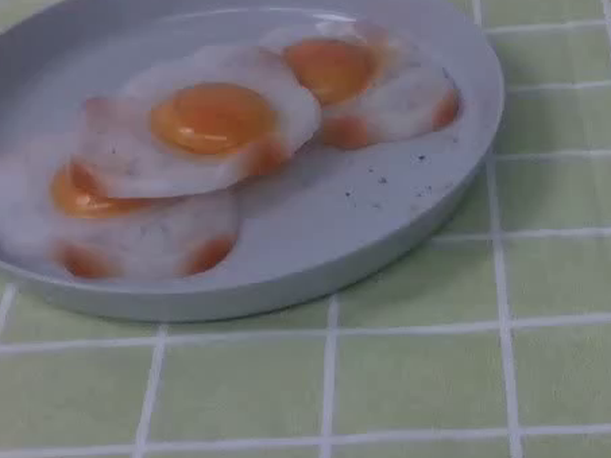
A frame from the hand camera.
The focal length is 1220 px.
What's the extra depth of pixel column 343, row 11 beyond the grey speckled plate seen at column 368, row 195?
approximately 7.9 cm

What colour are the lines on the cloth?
White

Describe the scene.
Three fried eggs, possibly imitation ones, lie partly overlapping on a round grey plate with a few dark specks on it. The plate sits on a light green cloth with a grid of white lines.

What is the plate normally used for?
It is normally used for holding and serving food.

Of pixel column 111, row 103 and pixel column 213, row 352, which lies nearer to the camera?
pixel column 213, row 352

